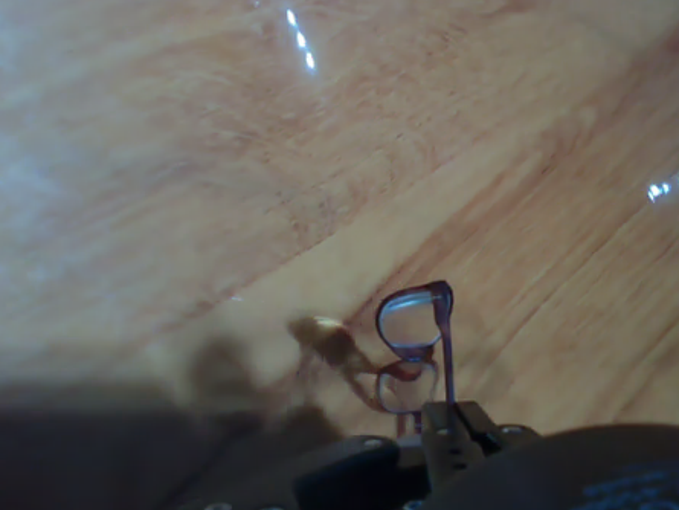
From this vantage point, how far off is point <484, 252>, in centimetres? Depth: 37.4 centimetres.
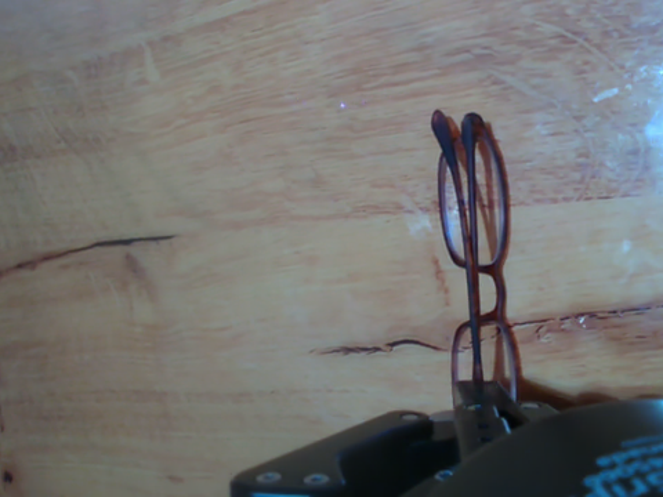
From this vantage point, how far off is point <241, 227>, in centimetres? Depth: 30.6 centimetres.
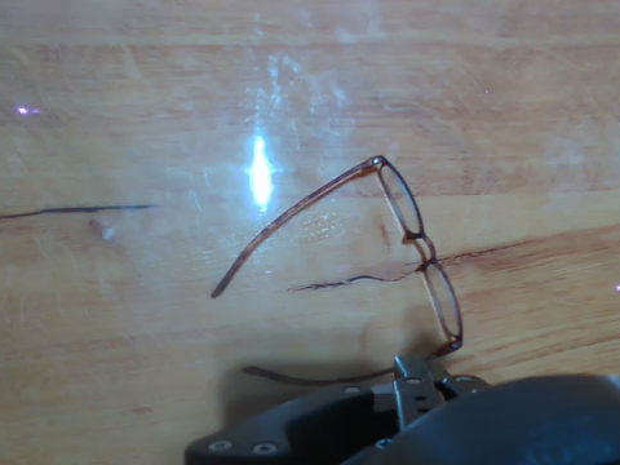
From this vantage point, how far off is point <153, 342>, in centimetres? Depth: 37.2 centimetres.
